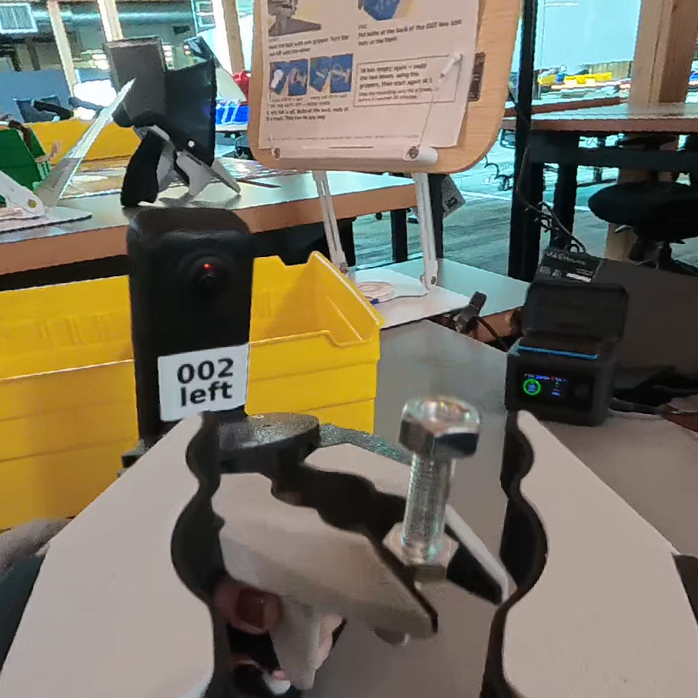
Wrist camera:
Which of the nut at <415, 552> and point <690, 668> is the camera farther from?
The nut at <415, 552> is deeper.
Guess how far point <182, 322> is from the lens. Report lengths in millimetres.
About 244mm from the camera.
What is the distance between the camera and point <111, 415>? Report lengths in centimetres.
Its depth is about 36.4cm.
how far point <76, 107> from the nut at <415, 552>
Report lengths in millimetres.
My estimate is 2260mm.
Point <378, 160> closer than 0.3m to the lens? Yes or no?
no
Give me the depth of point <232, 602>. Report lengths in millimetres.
The depth is 181mm.
